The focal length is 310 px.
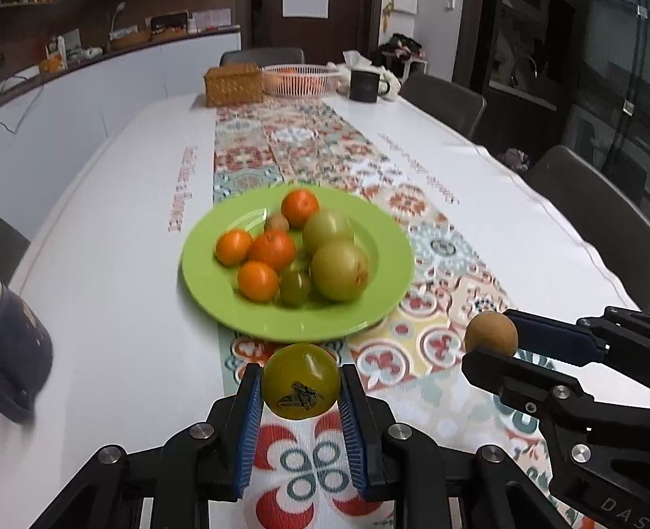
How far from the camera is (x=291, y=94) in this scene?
2.694 ft

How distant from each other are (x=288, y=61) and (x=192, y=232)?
1167mm

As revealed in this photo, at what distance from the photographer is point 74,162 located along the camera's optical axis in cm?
106.3

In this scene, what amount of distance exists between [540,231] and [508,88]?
211.3cm

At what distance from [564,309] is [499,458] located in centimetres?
32.8

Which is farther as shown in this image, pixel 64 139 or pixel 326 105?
pixel 64 139

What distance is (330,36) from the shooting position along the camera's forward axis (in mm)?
1894

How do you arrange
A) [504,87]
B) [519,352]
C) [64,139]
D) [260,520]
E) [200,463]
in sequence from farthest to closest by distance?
1. [504,87]
2. [64,139]
3. [519,352]
4. [260,520]
5. [200,463]

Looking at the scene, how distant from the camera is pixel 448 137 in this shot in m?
0.670

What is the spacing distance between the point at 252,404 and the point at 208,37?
1932mm

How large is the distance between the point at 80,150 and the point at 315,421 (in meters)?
1.653

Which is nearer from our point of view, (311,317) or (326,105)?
(311,317)

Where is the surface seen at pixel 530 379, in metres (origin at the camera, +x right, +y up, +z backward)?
(0.080, -0.041, -0.095)

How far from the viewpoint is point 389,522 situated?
5.56 inches

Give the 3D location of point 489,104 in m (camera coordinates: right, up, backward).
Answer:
(1.108, 1.083, -1.685)

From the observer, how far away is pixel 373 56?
6.245ft

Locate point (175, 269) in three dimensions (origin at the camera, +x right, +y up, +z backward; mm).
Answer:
(-148, -3, -285)

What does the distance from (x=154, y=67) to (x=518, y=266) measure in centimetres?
192.7

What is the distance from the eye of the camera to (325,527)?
5.42 inches

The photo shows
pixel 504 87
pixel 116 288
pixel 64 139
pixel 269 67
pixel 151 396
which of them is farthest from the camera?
pixel 504 87

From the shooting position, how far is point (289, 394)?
9.8cm

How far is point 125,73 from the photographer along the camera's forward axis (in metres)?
1.279

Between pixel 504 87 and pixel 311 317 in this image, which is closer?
pixel 311 317
